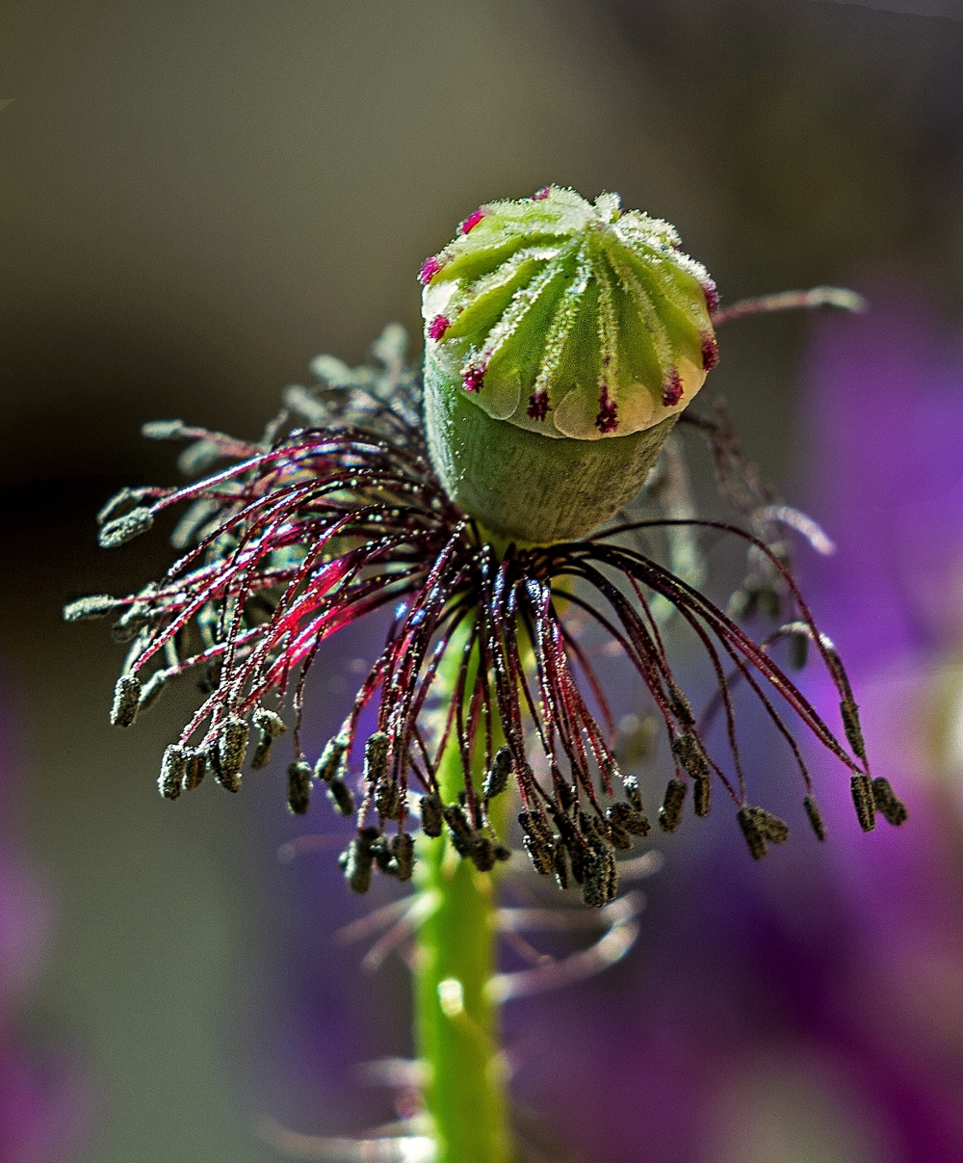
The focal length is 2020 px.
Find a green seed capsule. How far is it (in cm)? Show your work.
Location: (559, 357)
Endpoints: (510, 535), (601, 197)
Size in the image = sqrt((601 - 510)**2 + (535 - 197)**2) = 350 px
Actual size ~ 1.1 cm
Distance from the camera = focal length * actual size / size in the image = 2020 * 1.1 / 350 = 6.3 cm
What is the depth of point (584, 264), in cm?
6.6
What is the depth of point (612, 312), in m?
0.066
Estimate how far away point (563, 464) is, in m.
0.067
